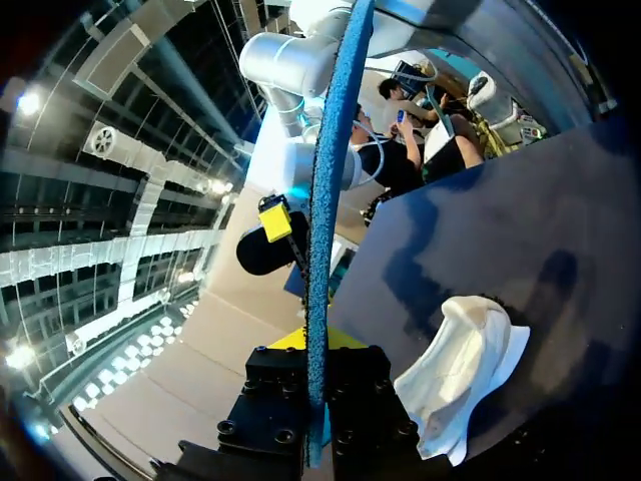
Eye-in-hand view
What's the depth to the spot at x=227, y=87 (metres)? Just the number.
4.735
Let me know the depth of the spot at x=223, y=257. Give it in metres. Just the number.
2.405
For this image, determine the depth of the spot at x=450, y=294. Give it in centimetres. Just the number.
31.6
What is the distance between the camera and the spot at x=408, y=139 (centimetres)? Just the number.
114.2
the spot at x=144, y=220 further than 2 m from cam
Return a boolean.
True
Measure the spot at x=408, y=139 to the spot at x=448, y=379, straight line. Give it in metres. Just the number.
1.336
